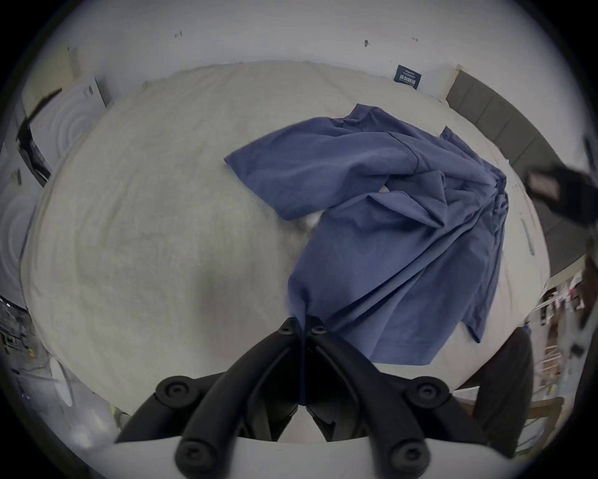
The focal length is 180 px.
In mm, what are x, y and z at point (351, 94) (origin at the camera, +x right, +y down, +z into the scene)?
(119, -333, 303)

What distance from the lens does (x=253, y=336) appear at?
0.110 meters

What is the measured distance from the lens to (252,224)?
0.471ft

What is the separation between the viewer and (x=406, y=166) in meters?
0.166

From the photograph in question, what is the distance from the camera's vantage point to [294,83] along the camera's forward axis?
0.989ft

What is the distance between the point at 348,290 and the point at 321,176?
10.1 cm

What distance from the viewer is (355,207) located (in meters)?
0.158

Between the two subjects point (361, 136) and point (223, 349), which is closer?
point (223, 349)

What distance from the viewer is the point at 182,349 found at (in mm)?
98

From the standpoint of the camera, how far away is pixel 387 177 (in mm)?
175

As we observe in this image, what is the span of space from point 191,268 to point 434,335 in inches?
9.36

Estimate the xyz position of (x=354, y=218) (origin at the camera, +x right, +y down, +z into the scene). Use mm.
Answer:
(51, -20, 158)

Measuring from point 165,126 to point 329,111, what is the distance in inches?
10.95

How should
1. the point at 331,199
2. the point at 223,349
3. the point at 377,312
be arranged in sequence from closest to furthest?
1. the point at 223,349
2. the point at 377,312
3. the point at 331,199

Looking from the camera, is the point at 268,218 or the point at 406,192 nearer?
the point at 268,218

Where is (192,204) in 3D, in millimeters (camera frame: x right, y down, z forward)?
(-99, -33, 145)

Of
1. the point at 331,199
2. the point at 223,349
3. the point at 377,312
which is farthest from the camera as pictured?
the point at 331,199

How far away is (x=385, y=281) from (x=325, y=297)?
0.057m

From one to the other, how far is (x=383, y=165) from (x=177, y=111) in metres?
0.365

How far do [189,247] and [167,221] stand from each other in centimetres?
4.0

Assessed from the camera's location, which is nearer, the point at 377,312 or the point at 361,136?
the point at 377,312

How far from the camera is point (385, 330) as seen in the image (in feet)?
0.443

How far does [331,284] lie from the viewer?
13.4 centimetres
